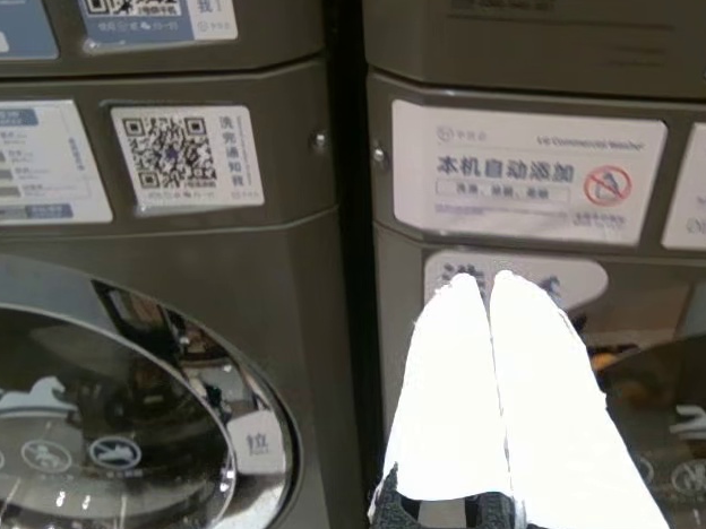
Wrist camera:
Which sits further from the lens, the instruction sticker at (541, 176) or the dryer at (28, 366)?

the dryer

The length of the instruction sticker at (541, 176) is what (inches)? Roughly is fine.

about 8 inches

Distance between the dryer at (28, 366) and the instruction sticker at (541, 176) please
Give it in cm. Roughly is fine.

about 54 centimetres

